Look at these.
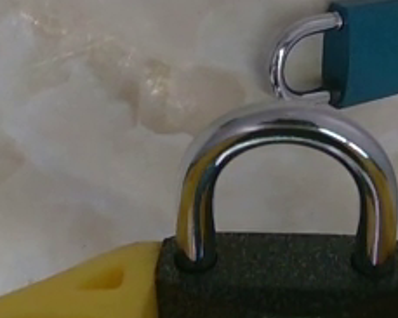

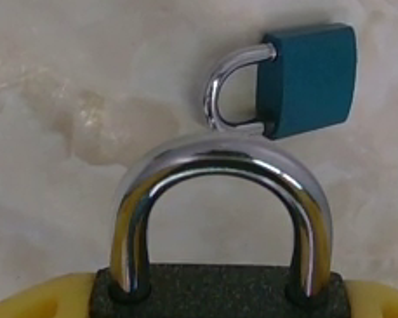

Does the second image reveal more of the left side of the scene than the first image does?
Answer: no
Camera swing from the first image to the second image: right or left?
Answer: right
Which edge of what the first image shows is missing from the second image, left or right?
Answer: left
